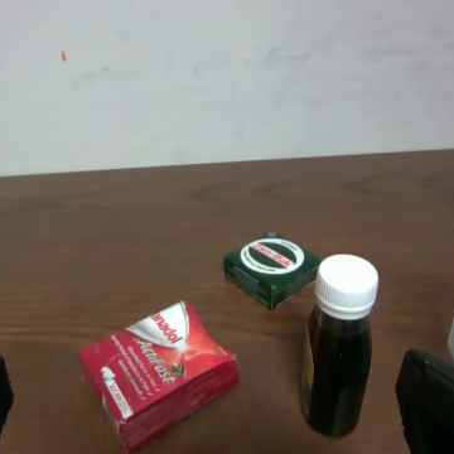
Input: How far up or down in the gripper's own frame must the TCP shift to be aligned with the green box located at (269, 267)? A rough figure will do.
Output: It's 0.12m down.
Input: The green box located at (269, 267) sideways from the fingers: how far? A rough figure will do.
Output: Approximately 0.07m to the right.
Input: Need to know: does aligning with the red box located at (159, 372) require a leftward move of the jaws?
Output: Yes
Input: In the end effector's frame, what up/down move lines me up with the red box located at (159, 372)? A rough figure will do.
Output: You'd move 0.12m down.
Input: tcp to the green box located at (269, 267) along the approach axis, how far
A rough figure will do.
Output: Roughly 0.23m ahead of the tips.
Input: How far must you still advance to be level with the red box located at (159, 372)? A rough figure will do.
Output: 0.12m forward.
